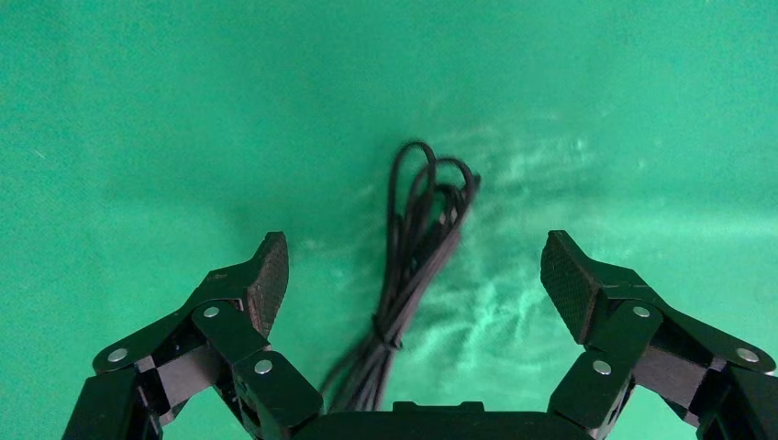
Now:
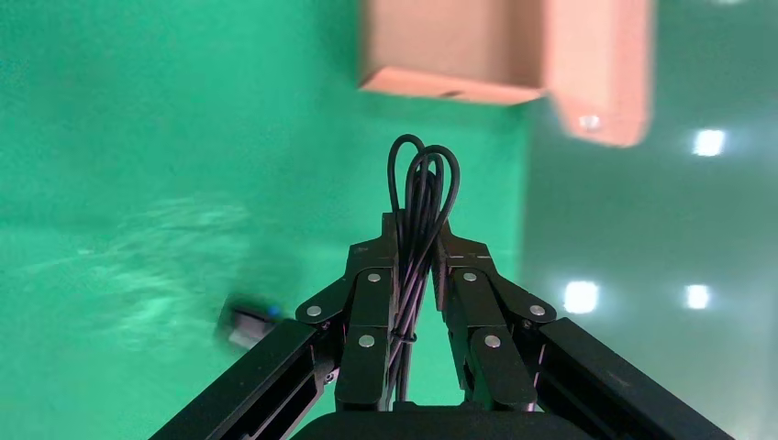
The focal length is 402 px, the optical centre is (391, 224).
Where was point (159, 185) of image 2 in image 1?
[430, 105]
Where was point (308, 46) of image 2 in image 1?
out of view
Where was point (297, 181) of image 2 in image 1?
[694, 74]
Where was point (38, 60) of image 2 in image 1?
out of view
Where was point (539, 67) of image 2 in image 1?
out of view
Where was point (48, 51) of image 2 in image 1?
out of view
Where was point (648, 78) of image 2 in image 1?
out of view
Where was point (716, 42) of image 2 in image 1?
out of view
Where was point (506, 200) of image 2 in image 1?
out of view
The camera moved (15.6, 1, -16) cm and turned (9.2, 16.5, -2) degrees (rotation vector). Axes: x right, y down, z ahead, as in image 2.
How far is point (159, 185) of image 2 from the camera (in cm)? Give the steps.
Same point in image 1: (430, 105)
Lens distortion: small
Corrected for the turn = (430, 105) rotated by (-9.2, -16.5, 2) degrees = (317, 171)
Shift in x = 317 - 159 = 158 px
Pixels from centre = 317 - 391 = -74 px
Depth = (focal length × move right - pixels from centre × move ahead) / shift = (402 × 15.6 - (-74) × (-16)) / 158 = (6271.2 - 1184) / 158 = 5087.2 / 158 = 32.2 cm
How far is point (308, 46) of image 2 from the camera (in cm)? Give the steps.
Same point in image 1: out of view, so can't triangulate
Estimated depth ≈ 35.5 cm
